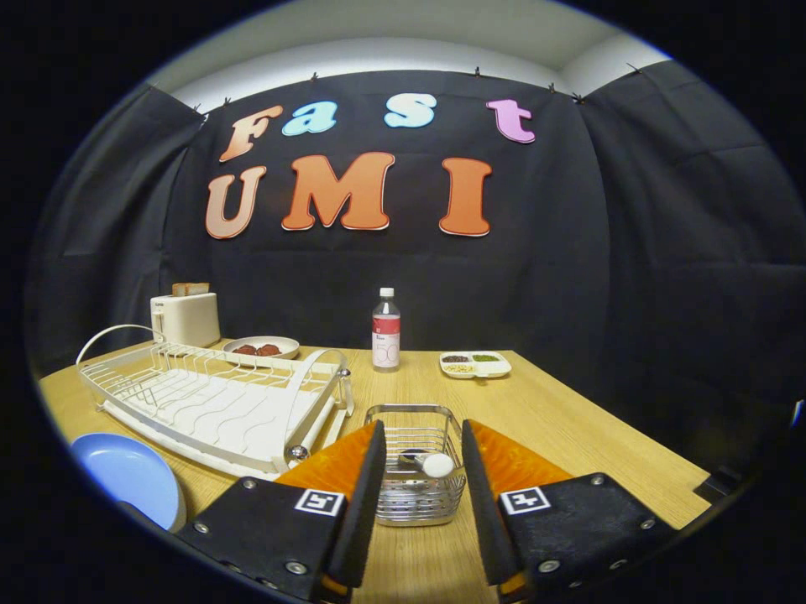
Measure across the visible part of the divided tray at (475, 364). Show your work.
Physical size ~ 15.2 cm
Opposite edges: (439, 365), (510, 365)
Apparent size = 510 - 439 = 71 px
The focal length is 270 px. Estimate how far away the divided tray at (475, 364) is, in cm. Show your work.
Distance from the camera = focal length * physical size / apparent size = 270 * 15.2 / 71 = 57.8 cm
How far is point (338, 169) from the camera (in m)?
0.72
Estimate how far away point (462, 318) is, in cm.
79.7
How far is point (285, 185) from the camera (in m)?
0.72
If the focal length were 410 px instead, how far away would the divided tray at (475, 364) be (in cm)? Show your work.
Distance from the camera = focal length * physical size / apparent size = 410 * 15.2 / 71 = 87.8 cm
